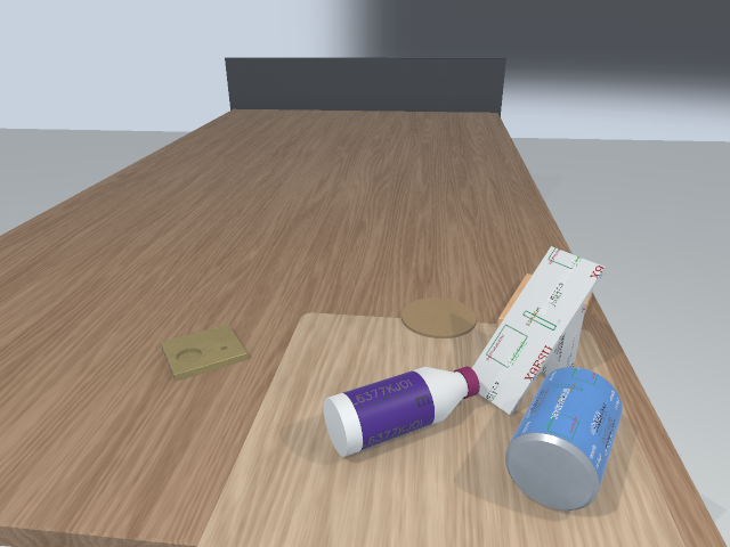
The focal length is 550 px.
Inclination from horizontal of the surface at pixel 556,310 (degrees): 46
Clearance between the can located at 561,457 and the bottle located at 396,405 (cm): 5.4
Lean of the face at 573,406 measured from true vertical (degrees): 87
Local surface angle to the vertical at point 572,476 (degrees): 0
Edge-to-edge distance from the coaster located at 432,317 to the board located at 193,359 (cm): 20.1
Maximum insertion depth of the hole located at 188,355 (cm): 0.5
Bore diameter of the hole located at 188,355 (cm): 2.9
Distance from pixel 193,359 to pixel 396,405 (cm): 27.0
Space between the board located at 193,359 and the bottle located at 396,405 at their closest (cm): 15.8
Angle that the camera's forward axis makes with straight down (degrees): 64
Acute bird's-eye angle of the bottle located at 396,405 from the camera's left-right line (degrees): 26
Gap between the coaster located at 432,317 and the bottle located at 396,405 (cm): 10.8
